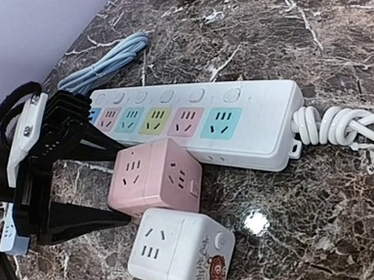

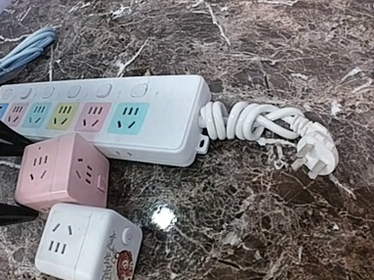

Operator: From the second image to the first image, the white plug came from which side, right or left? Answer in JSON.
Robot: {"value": "left"}
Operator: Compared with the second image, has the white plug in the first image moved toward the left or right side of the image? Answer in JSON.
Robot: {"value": "right"}
